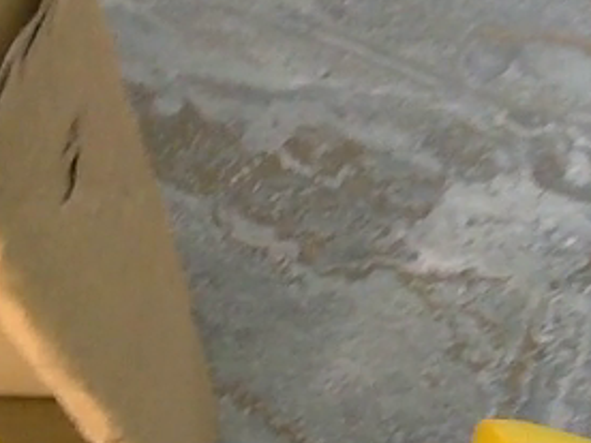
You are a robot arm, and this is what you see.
sensor-to-point at (380, 394) distance: 23.9 centimeters
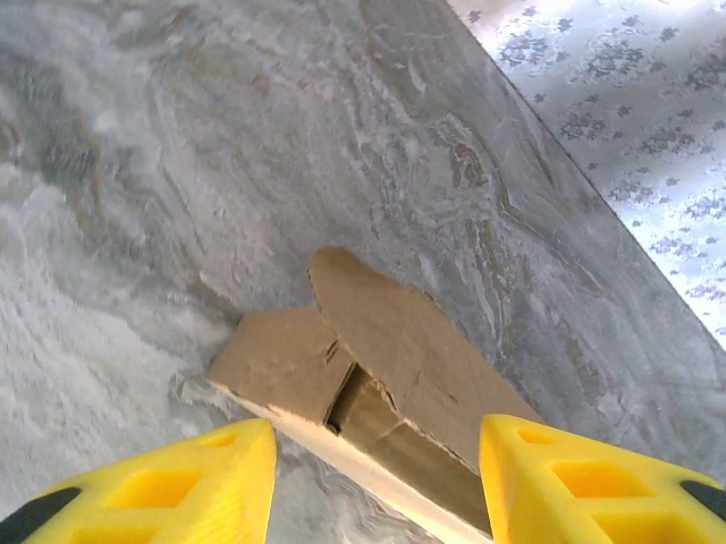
sensor-to-point at (583, 456) distance: 7.0 centimeters
